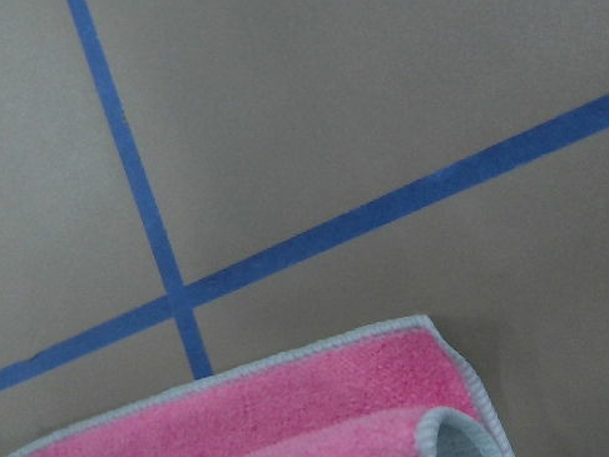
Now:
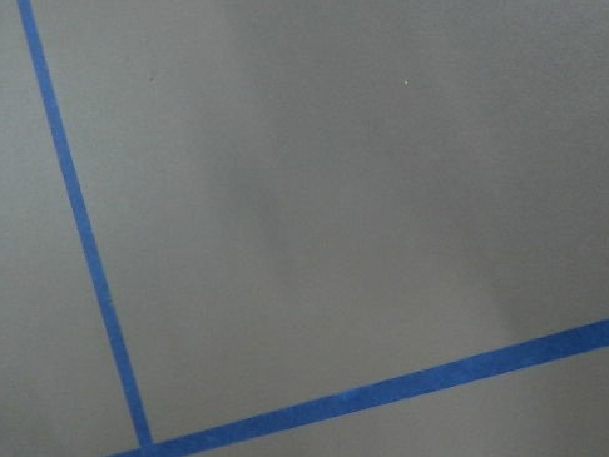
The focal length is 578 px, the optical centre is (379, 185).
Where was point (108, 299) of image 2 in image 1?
[120, 119]
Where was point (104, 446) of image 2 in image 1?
[121, 301]
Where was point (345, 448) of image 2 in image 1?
[441, 244]
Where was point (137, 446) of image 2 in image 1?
[163, 293]
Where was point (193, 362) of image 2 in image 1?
[233, 173]
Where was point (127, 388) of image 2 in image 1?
[148, 223]
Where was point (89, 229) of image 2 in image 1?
[93, 38]
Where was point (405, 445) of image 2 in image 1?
[524, 224]
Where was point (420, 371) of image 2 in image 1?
[541, 124]
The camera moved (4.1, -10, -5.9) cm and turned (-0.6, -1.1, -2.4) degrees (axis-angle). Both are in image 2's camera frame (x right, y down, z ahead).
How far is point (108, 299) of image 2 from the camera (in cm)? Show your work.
Match in image 1: (120, 119)
Lens distortion: small
With the camera's turn undone = (120, 119) rotated by (0.6, 1.1, 2.4) degrees = (136, 103)
Shift in y = 103 - 299 = -196 px
Pixels from centre = 103 - 185 = -82 px
Depth = (focal length * move down - pixels from centre * move ahead) / shift = (578 * (-10) - (-82) * (-5.9)) / (-196) = (-5780 - 483.8) / (-196) = -6263.8 / (-196) = 32.0 cm
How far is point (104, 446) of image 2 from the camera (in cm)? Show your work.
Match in image 1: (121, 301)
Lens distortion: small
With the camera's turn undone = (121, 301) rotated by (0.6, 1.1, 2.4) degrees = (130, 283)
Shift in y = 283 - 446 = -163 px
Pixels from centre = 283 - 185 = 98 px
Depth = (focal length * move down - pixels from centre * move ahead) / shift = (578 * (-10) - 98 * (-5.9)) / (-163) = (-5780 - (-578.2)) / (-163) = -5201.8 / (-163) = 31.9 cm
